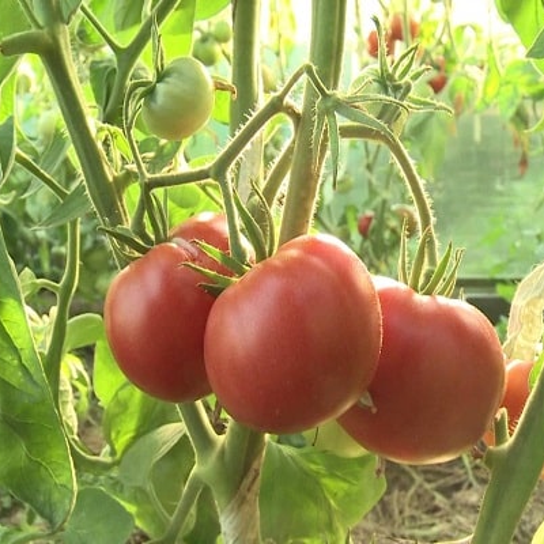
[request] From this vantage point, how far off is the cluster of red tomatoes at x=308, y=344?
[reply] approx. 54.1 cm
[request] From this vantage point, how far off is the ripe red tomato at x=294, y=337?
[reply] approx. 54.2 cm
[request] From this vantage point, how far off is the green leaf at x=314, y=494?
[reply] approx. 76.6 cm
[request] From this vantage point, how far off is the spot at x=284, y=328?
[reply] approx. 54.2 cm
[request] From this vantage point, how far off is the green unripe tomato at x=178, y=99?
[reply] approx. 61.0 cm
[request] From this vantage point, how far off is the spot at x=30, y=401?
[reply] approx. 53.1 cm
